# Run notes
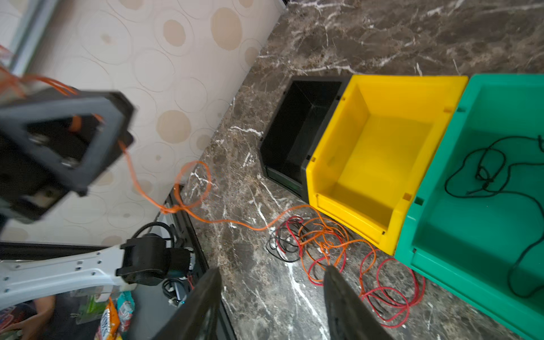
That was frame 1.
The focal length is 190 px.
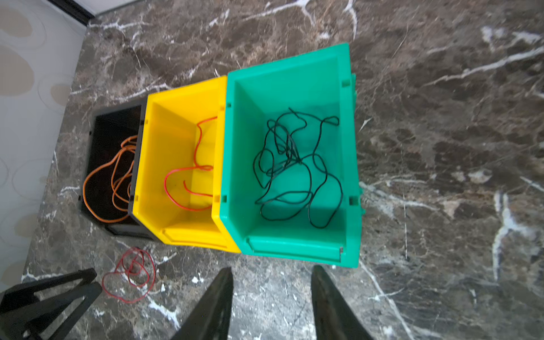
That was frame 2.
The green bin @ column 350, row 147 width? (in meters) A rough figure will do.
About 0.12 meters

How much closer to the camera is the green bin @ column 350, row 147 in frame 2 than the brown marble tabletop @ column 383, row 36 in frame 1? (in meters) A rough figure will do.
0.20 meters

